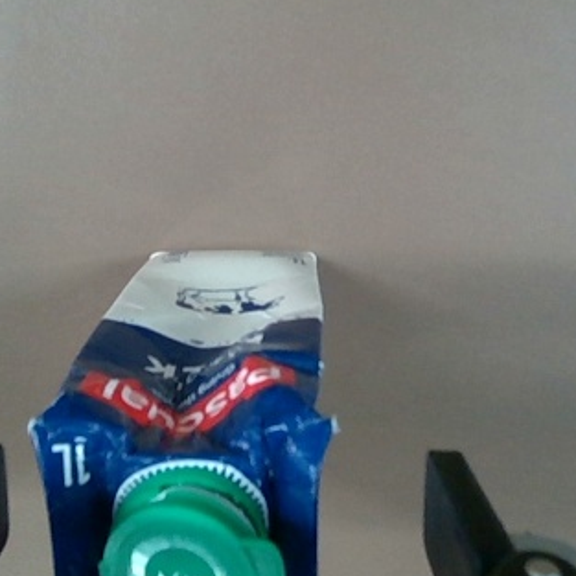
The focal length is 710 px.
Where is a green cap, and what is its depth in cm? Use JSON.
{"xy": [194, 573], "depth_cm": 13.2}
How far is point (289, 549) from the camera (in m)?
0.14
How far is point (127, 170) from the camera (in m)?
0.31
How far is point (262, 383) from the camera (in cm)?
15.8
